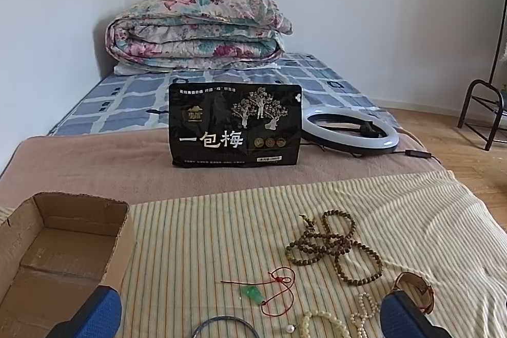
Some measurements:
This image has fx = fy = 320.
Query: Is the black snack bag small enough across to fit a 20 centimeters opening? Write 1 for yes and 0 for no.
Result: 1
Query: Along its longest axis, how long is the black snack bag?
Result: Around 23.4 centimeters.
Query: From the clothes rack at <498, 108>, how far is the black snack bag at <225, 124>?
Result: Around 195.0 centimeters.
